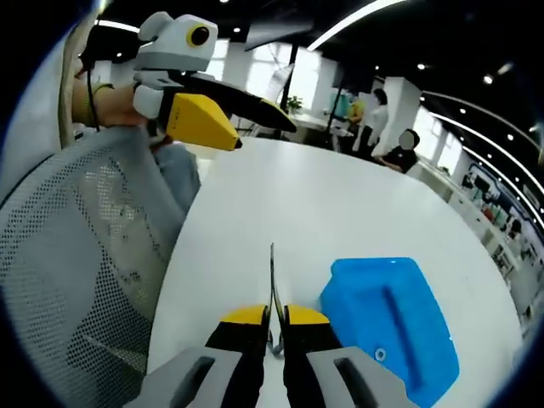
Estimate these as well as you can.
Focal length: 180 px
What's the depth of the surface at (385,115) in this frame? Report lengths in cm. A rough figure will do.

170 cm

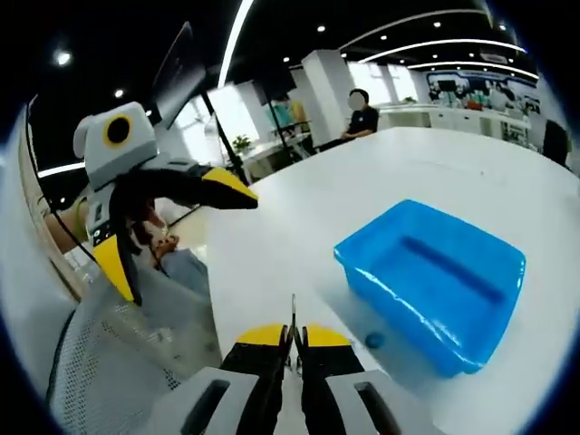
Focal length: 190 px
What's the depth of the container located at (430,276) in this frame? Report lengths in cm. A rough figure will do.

16 cm

